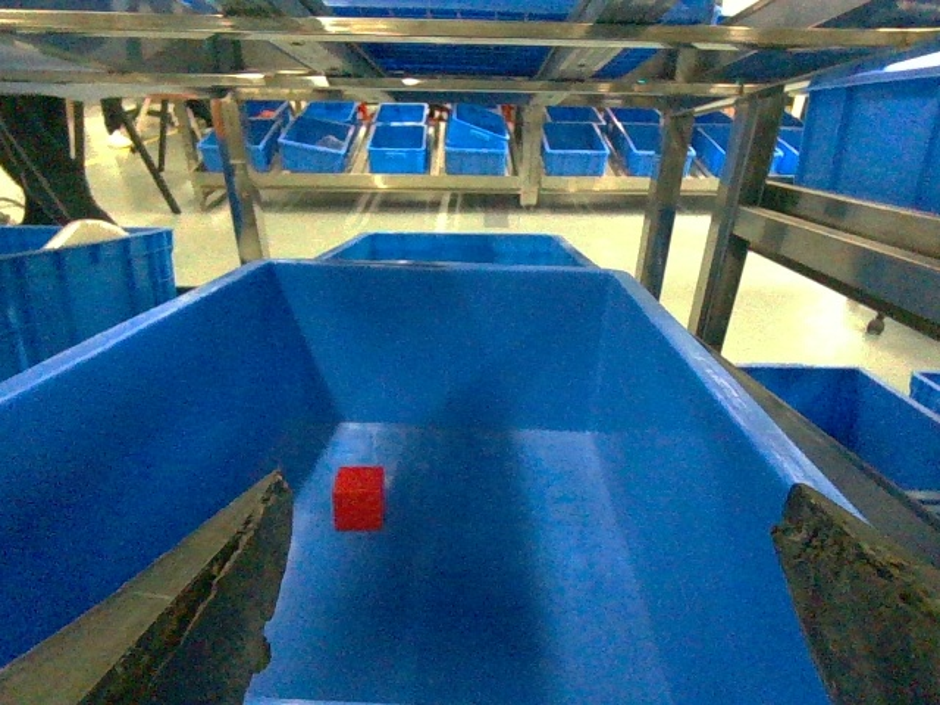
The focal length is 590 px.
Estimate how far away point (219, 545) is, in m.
0.078
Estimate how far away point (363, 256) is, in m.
0.880
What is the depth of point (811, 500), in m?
0.091
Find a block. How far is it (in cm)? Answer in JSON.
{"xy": [360, 498], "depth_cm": 43.6}
